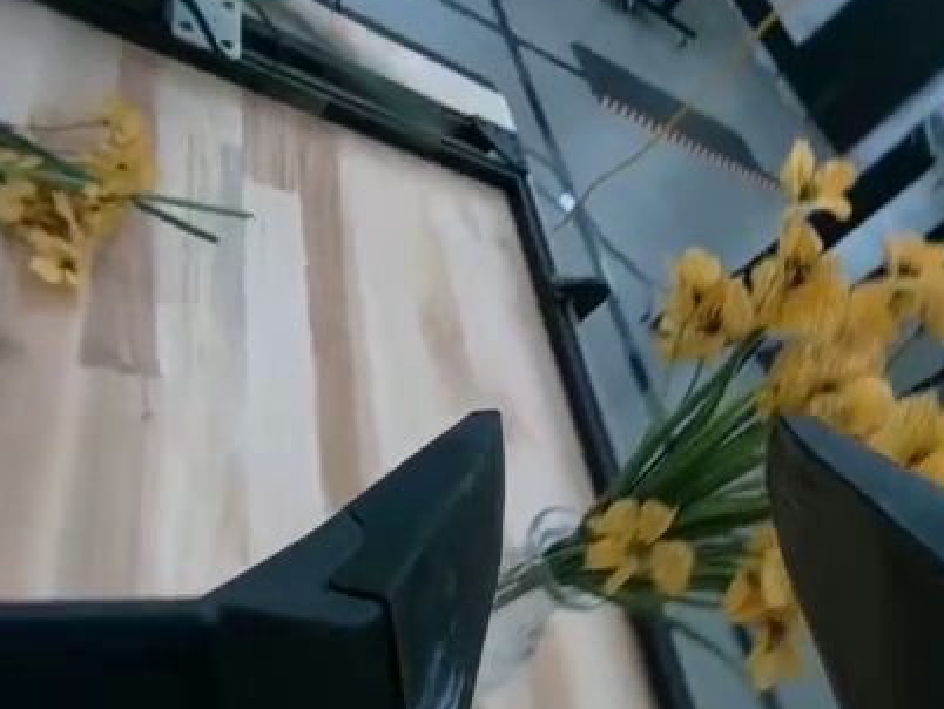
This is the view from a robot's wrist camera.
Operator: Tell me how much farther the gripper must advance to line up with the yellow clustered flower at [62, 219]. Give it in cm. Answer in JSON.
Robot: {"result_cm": 32.3}
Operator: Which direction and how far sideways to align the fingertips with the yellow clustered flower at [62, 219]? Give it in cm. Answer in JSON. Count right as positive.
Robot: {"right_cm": -29.3}
